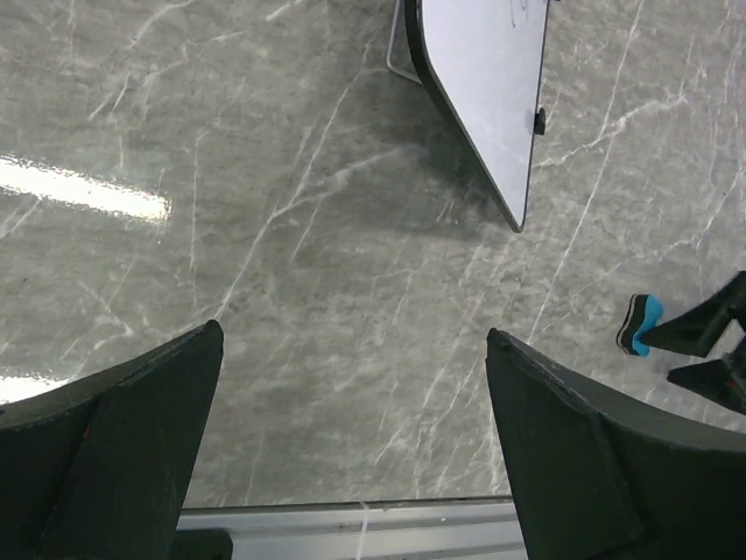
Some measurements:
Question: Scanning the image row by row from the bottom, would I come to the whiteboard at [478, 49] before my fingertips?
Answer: No.

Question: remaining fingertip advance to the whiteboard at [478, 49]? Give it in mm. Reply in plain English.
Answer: 169 mm.

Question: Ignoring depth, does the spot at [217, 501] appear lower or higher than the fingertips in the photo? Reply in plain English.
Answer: The spot at [217, 501] is lower in the photo.

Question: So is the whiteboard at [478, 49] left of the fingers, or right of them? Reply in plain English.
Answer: Right.

